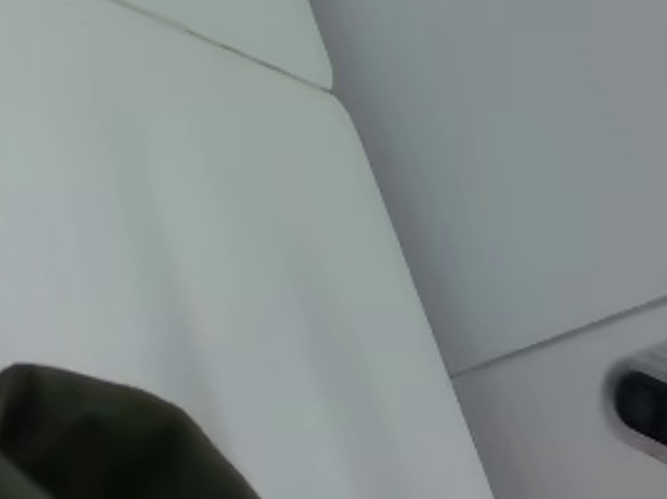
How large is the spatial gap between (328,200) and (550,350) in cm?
18.3

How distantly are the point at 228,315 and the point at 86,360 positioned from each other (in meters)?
0.144

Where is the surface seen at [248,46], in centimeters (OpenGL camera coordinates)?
(-4.9, 11.9, -88.5)

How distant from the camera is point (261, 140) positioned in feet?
2.757

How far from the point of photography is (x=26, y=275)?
0.558 meters

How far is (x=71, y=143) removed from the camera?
0.632m

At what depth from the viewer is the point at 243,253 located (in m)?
0.756

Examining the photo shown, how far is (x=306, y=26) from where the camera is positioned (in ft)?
3.288

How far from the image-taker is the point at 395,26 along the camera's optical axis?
1.029 m

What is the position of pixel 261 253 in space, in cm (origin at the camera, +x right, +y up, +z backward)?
(-3.7, -0.2, -77.7)

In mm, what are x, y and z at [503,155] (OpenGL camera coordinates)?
(109, 61, -997)

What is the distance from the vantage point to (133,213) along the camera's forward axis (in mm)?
662

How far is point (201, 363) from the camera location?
0.663 meters

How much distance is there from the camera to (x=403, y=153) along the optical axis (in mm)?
1022
